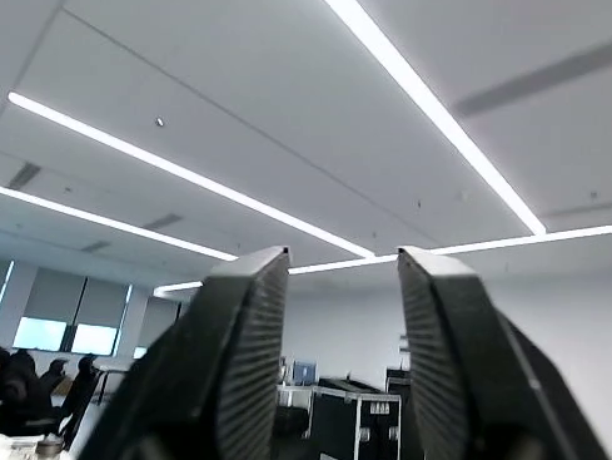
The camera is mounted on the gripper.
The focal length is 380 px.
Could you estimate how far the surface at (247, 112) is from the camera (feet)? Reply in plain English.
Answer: The surface at (247, 112) lies at roughly 8.1 ft from the camera.
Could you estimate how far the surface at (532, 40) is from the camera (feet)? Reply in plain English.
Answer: The surface at (532, 40) lies at roughly 5.8 ft from the camera.
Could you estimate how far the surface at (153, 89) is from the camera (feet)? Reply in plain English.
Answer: The surface at (153, 89) lies at roughly 7.8 ft from the camera.
